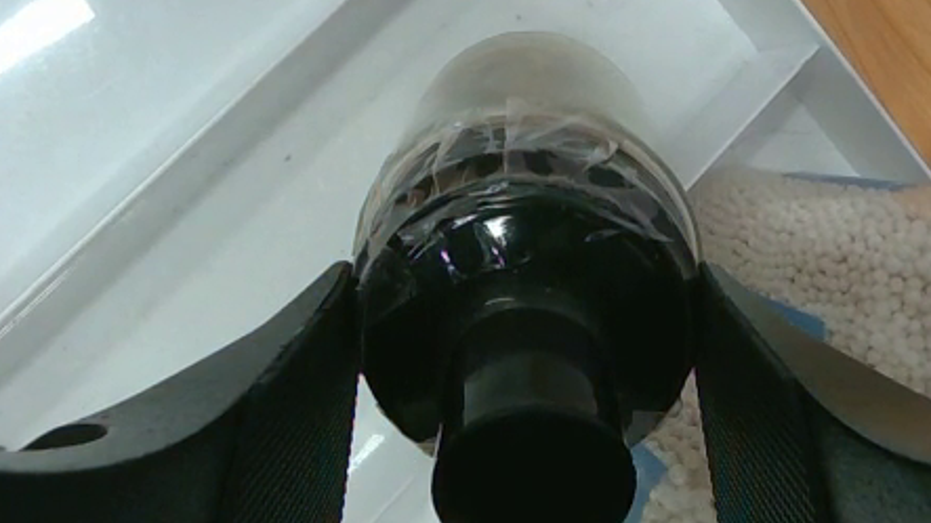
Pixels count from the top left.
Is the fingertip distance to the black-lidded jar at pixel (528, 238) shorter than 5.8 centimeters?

Yes.

